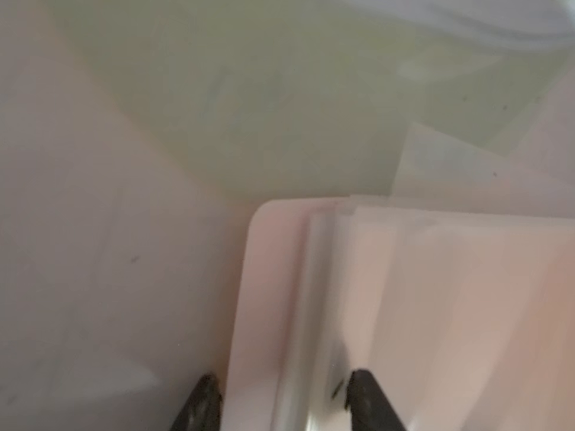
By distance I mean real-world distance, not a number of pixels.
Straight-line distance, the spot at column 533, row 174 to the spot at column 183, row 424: 5 inches.
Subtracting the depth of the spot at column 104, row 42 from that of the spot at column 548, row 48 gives 3 inches.
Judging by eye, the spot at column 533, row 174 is 6 inches from the camera.
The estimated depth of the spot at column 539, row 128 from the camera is 6 inches.
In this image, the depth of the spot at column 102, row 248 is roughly 3 inches.
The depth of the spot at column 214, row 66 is 3 inches.
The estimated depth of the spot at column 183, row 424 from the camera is 3 inches.
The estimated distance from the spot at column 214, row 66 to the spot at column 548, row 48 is 5 inches.
